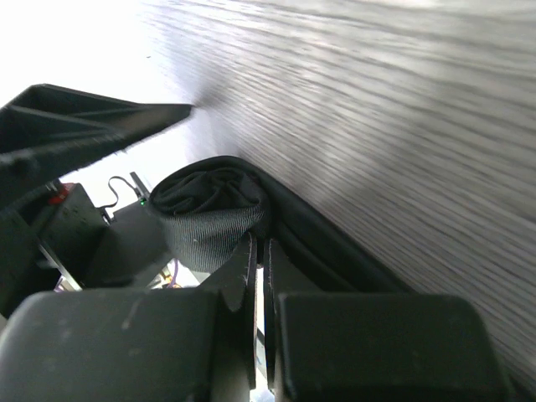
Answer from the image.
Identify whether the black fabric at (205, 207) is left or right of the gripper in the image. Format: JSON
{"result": "left"}
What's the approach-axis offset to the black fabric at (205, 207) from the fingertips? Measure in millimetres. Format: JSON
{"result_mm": 6}
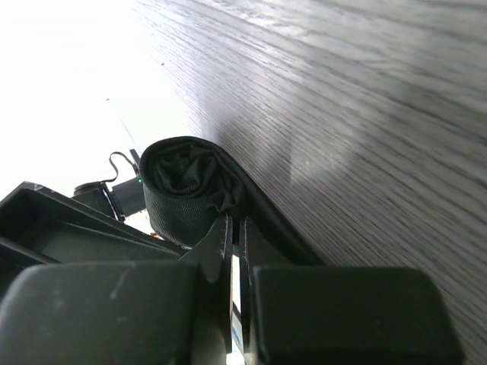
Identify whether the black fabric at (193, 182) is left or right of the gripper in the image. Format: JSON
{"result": "left"}
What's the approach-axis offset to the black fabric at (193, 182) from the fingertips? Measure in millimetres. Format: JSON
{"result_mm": 12}
